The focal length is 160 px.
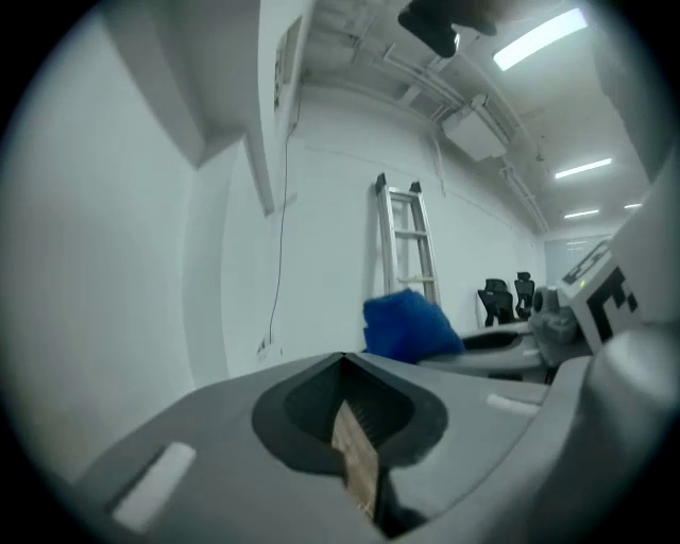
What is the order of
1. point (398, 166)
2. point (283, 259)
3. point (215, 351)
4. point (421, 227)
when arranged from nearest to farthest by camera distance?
1. point (215, 351)
2. point (283, 259)
3. point (421, 227)
4. point (398, 166)

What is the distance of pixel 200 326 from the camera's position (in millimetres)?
320

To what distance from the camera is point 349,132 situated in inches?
48.34

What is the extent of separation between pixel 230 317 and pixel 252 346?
0.967 ft

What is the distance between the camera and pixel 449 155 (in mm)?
1668

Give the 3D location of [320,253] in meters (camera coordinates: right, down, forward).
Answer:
(-0.148, -0.153, 1.159)

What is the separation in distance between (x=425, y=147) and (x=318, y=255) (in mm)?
1898

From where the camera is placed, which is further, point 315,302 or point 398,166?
point 398,166

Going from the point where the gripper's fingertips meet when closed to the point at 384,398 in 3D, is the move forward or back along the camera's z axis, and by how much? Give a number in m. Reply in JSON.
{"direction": "back", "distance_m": 0.046}

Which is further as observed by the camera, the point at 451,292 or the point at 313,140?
the point at 451,292

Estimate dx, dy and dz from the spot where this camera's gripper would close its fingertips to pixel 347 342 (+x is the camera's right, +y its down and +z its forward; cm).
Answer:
(5.0, 48.7, 109.9)

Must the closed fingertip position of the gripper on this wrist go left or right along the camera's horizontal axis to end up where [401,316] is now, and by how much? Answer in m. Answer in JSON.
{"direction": "right", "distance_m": 0.045}

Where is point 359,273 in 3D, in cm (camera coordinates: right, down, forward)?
(15.0, -0.6, 125.1)

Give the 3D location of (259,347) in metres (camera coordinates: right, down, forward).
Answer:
(-0.416, 0.380, 0.734)

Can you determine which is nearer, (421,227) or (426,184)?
(421,227)

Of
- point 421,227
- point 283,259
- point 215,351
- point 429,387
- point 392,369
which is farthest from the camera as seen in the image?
point 421,227

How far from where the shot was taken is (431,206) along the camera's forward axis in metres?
1.494

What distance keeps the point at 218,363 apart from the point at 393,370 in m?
0.464

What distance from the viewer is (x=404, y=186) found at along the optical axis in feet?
4.581

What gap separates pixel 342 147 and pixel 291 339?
1651 mm

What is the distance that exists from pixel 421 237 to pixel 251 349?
1337mm

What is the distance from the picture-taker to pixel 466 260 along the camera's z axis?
5.424 ft

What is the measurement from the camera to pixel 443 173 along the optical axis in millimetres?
1589

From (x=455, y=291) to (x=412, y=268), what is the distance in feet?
2.274

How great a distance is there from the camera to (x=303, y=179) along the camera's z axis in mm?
1113

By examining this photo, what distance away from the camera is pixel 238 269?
0.491 metres

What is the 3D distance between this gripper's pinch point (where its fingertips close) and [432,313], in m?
0.076
